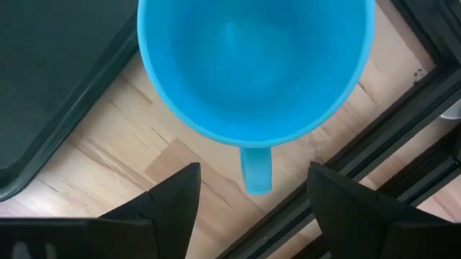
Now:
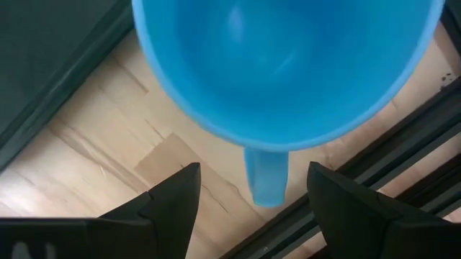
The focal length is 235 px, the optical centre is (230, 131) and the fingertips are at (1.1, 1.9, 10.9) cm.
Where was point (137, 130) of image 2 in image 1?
[145, 138]
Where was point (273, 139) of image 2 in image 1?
[255, 137]
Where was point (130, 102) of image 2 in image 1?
[137, 113]
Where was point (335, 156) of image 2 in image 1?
[323, 150]
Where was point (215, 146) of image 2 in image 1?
[214, 147]
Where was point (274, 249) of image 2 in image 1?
[273, 237]
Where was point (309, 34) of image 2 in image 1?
[289, 44]
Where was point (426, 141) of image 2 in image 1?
[402, 132]
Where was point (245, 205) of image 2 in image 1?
[245, 199]
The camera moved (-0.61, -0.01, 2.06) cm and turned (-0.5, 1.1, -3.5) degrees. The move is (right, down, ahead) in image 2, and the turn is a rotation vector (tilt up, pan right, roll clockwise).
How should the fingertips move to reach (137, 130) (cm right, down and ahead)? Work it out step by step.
Same point in image 1: (145, 138)
Lens distortion: small
Without the rotation = (145, 138) rotated by (0.5, -1.1, 3.5) degrees = (140, 131)
Disparity in x = 140 - 137 = 3 px, too small to triangulate
Depth ≈ 16.7 cm
Right of the camera = (x - centre x) * depth / focal length = (137 - 230) * 16.7 / 235 = -6.6 cm
Down from the camera = (y - centre y) * depth / focal length = (130 - 131) * 16.7 / 235 = -0.1 cm
From the fingertips = (right, down, depth) - fingertips = (-6.6, -0.1, 16.7) - (1.1, 1.9, 10.9) = (-7.7, -2.0, 5.8) cm
Would the fingertips close on that exact spot? no
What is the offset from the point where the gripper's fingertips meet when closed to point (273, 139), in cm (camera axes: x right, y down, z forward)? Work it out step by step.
Same point in image 1: (255, 137)
Lens distortion: small
Without the rotation = (255, 137) rotated by (0.5, -1.1, 3.5) degrees = (250, 136)
Disparity in x = 250 - 273 = -23 px
Pixels from centre = 250 - 230 = 20 px
Depth = (focal length * move right - pixels from centre * move ahead) / disparity = (235 * (-0.61) - 20 * 2.06) / (-23) = (-143.35 - 41.2) / (-23) = -184.55 / (-23) = 8.0 cm
Right of the camera = (x - centre x) * depth / focal length = (273 - 230) * 8.0 / 235 = 1.5 cm
Down from the camera = (y - centre y) * depth / focal length = (139 - 131) * 8.0 / 235 = 0.3 cm
From the fingertips = (right, down, depth) - fingertips = (1.5, 0.3, 8.0) - (1.1, 1.9, 10.9) = (0.4, -1.6, -2.9) cm
Would the fingertips close on that exact spot? no
